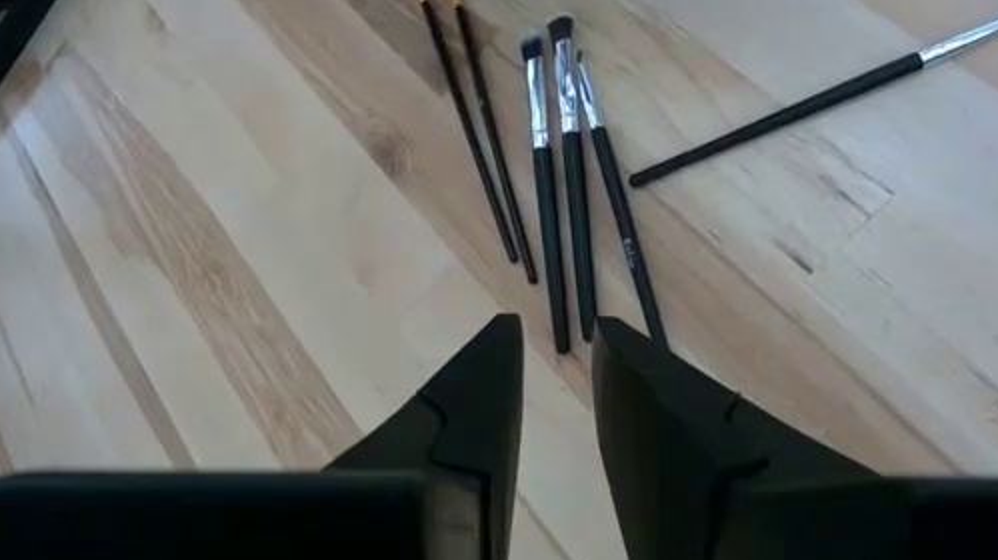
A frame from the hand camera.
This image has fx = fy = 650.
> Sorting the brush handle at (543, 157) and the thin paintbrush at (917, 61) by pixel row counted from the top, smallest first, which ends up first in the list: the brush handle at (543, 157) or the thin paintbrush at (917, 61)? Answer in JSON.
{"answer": "the thin paintbrush"}
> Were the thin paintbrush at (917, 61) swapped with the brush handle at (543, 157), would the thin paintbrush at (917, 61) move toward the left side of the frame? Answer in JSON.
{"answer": "yes"}
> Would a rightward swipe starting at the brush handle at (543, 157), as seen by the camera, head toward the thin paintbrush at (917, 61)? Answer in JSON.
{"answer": "yes"}
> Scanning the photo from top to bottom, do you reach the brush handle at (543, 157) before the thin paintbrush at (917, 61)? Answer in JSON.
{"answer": "no"}
